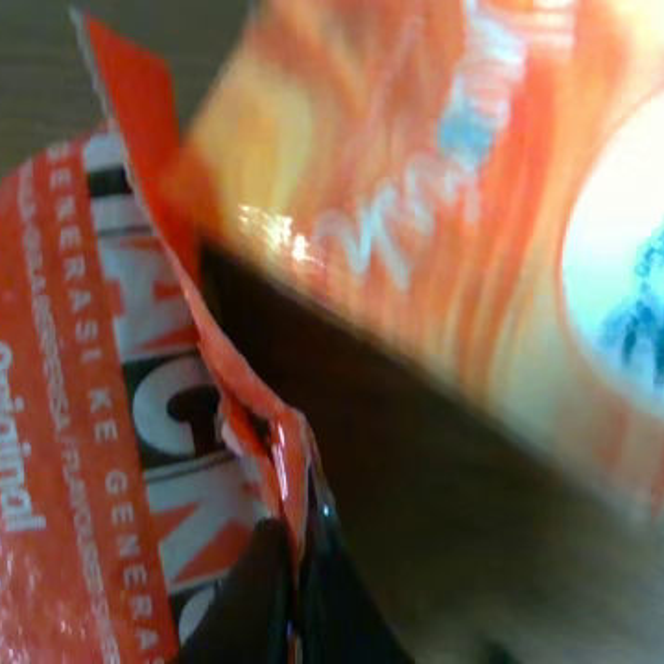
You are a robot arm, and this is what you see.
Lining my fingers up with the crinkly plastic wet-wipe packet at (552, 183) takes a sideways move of 3.7cm to the right.
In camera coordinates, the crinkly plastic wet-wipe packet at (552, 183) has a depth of 8.3cm.
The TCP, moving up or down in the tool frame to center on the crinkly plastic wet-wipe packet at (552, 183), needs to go 5.5cm up.
